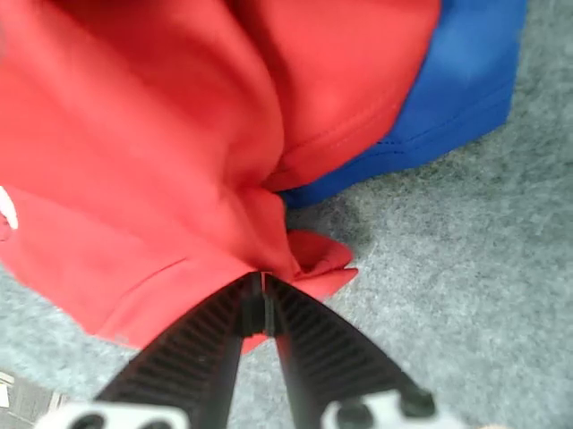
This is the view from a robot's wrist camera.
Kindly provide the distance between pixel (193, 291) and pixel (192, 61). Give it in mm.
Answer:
108 mm
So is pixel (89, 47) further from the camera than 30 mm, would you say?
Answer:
Yep
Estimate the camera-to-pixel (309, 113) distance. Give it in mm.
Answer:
126 mm
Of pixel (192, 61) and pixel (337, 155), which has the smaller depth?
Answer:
Pixel (192, 61)
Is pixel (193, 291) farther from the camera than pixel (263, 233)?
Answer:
Yep
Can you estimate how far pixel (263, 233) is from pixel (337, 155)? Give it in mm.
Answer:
44 mm
